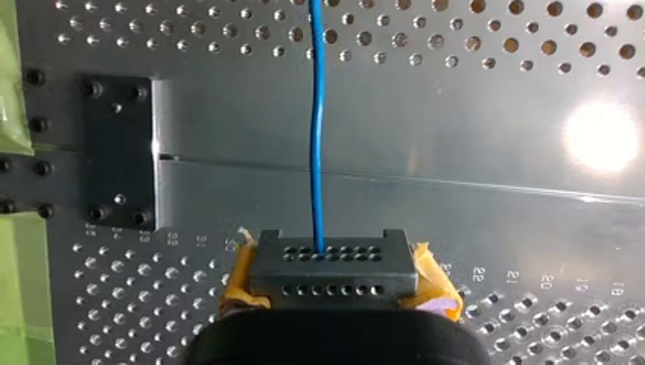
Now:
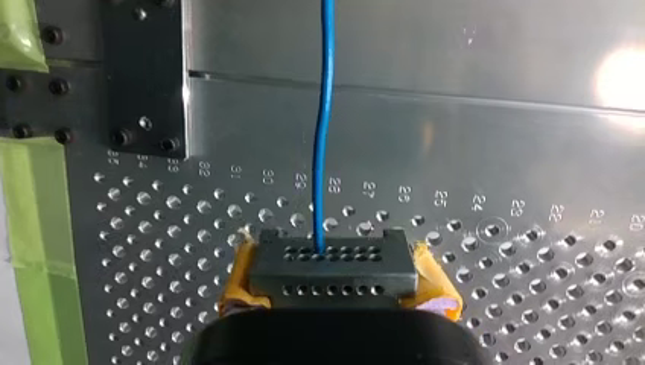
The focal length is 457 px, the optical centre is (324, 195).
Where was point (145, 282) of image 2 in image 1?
[118, 343]
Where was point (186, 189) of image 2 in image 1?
[156, 257]
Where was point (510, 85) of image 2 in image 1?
[433, 166]
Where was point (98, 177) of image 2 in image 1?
[76, 247]
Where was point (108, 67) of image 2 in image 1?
[88, 152]
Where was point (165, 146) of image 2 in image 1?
[137, 219]
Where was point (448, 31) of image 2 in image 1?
[378, 122]
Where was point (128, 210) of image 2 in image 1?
[103, 277]
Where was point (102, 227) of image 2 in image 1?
[79, 293]
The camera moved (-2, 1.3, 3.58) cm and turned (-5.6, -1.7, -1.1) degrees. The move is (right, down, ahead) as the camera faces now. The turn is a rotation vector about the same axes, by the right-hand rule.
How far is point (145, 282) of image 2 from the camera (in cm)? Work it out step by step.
In image 1: (118, 343)
Lens distortion: small
With the camera's turn undone = (118, 343) rotated by (5.6, 1.7, 1.1) degrees = (137, 290)
Parallax in x = 137 - 145 = -8 px, too small to triangulate
Estimated depth ~ 31.0 cm
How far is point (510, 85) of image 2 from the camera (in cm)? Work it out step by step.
In image 1: (433, 166)
Lens distortion: small
With the camera's turn undone = (433, 166) rotated by (5.6, 1.7, 1.1) degrees = (450, 123)
Parallax in x = 450 - 510 = -60 px
Pixels from centre = 450 - 324 = 126 px
Depth = (focal length * move right - pixels from centre * move ahead) / parallax = (457 * (-2) - 126 * 3.58) / (-60) = (-914 - 451.08) / (-60) = -1365.08 / (-60) = 22.8 cm
